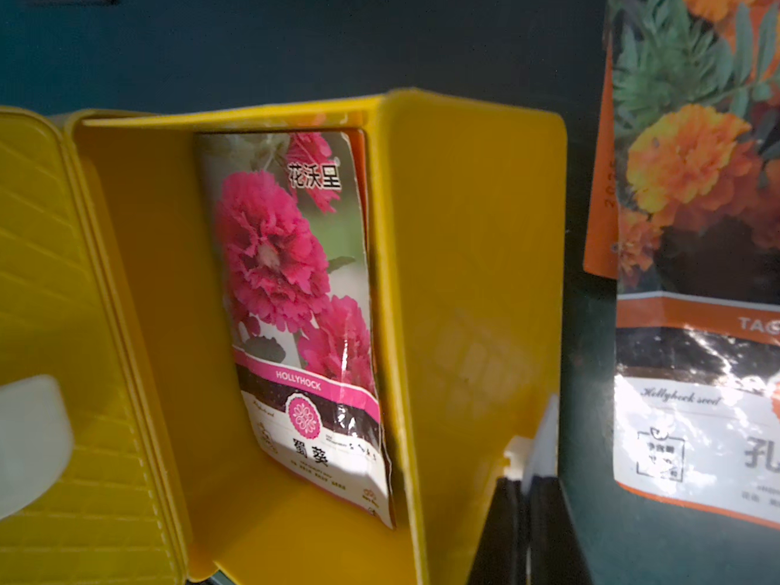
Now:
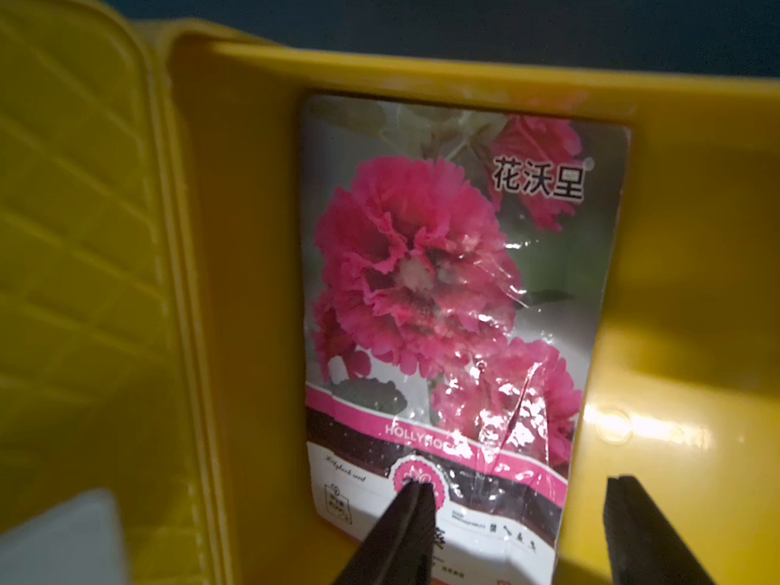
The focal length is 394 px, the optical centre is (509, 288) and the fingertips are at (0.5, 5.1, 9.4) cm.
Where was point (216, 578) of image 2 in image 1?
[150, 460]
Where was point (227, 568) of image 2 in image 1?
[158, 455]
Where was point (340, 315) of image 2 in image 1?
[235, 291]
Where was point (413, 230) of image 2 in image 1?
[258, 223]
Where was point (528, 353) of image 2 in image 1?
[342, 306]
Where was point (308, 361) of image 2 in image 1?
[230, 328]
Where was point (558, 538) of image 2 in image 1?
[386, 449]
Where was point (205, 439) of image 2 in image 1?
[128, 363]
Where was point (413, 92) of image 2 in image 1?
[240, 127]
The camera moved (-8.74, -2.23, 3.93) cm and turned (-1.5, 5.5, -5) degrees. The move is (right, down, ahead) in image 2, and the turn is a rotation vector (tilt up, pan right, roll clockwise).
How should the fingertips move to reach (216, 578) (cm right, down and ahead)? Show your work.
In image 1: (150, 460)
Lens distortion: small
Without the rotation = (150, 460) rotated by (1.5, -5.5, 5) degrees = (63, 428)
Disparity in x = 63 - 216 = -153 px
Pixels from centre = 63 - 509 = -446 px
Depth = (focal length × move right - pixels from centre × move ahead) / disparity = (394 × (-8.74) - (-446) × 3.93) / (-153) = (-3443.56 - (-1752.78)) / (-153) = -1690.78 / (-153) = 11.1 cm
Right of the camera ≈ -8.3 cm
Down from the camera ≈ 7.7 cm
Offset = (right, down, depth) - fingertips = (-8.3, 7.7, 11.1) - (0.5, 5.1, 9.4) = (-8.8, 2.6, 1.7) cm
Between the fingers? no
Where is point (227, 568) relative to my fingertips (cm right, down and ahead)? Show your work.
In image 1: (158, 455)
Lens distortion: small
Without the rotation = (158, 455) rotated by (1.5, -5.5, 5) degrees = (73, 423)
Disparity in x = 73 - 227 = -154 px
Pixels from centre = 73 - 509 = -436 px
Depth = (focal length × move right - pixels from centre × move ahead) / disparity = (394 × (-8.74) - (-436) × 3.93) / (-154) = (-3443.56 - (-1713.48)) / (-154) = -1730.08 / (-154) = 11.2 cm
Right of the camera ≈ -8.0 cm
Down from the camera ≈ 7.4 cm
Offset = (right, down, depth) - fingertips = (-8.0, 7.4, 11.2) - (0.5, 5.1, 9.4) = (-8.5, 2.3, 1.8) cm
Between the fingers? no
